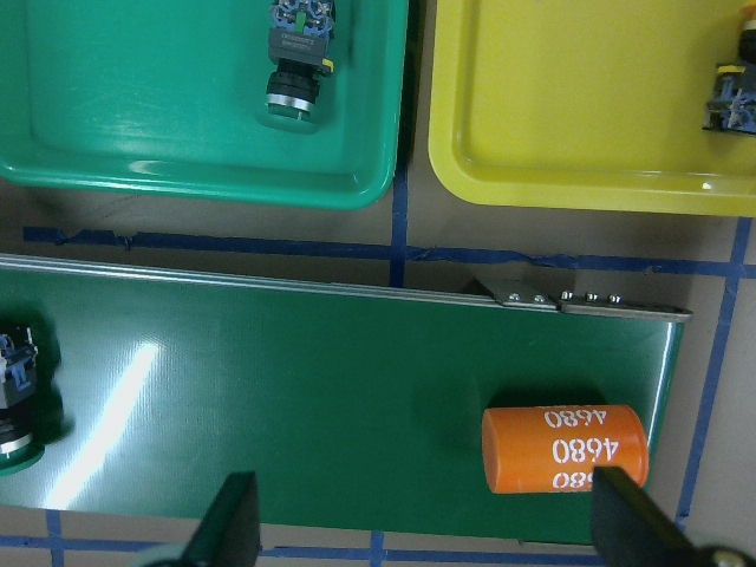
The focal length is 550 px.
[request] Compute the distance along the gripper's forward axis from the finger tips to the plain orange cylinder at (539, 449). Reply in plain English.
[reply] The fingertips would draw even with the plain orange cylinder at (539, 449) after a forward move of 116 mm.
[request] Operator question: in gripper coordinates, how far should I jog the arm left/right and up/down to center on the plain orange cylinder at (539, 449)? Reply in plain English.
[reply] To line the gripper up with the plain orange cylinder at (539, 449) in its own frame, it should move 69 mm right and 40 mm down.
